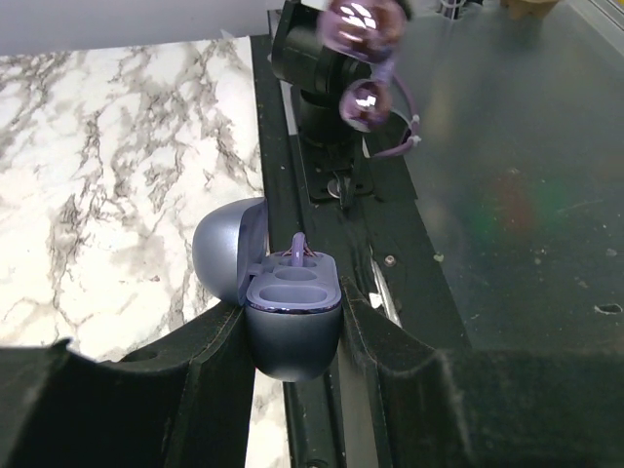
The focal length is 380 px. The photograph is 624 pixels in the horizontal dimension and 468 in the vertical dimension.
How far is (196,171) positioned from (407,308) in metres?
0.273

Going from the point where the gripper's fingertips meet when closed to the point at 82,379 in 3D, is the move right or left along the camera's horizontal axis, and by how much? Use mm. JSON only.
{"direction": "left", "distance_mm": 18}

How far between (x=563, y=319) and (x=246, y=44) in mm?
548

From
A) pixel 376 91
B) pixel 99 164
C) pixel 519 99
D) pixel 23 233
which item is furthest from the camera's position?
pixel 519 99

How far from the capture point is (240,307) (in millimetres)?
109

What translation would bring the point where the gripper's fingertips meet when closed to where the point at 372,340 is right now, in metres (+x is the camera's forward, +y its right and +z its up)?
(-0.065, 0.019, -0.004)

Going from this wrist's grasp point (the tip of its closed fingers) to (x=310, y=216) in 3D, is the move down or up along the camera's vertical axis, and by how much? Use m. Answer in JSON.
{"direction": "up", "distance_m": 0.041}

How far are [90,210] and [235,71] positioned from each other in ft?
0.911

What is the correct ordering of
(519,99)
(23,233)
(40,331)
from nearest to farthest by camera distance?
(40,331)
(23,233)
(519,99)

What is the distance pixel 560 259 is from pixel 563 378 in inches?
15.65

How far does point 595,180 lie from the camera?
1.384 ft

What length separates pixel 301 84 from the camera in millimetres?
355

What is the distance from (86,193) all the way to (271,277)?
15.17 inches

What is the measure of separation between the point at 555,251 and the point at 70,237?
1.582 ft

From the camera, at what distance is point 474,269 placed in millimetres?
360

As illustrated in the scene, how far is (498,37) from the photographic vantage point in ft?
1.917

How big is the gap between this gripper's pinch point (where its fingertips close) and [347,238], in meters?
0.235

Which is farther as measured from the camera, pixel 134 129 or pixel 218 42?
pixel 218 42

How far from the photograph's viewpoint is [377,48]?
0.079 m

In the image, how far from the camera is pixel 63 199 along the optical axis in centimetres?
40.8

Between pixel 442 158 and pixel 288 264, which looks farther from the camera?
pixel 442 158

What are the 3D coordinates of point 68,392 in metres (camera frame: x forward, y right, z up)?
(0.039, -0.026, -0.016)

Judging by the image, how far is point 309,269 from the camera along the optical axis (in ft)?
0.410

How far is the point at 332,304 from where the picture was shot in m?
0.101

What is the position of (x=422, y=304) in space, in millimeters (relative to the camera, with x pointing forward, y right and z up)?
(340, 96, -59)

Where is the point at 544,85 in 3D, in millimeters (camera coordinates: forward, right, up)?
(517, 315, 210)

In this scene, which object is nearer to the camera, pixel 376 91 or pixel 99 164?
pixel 376 91
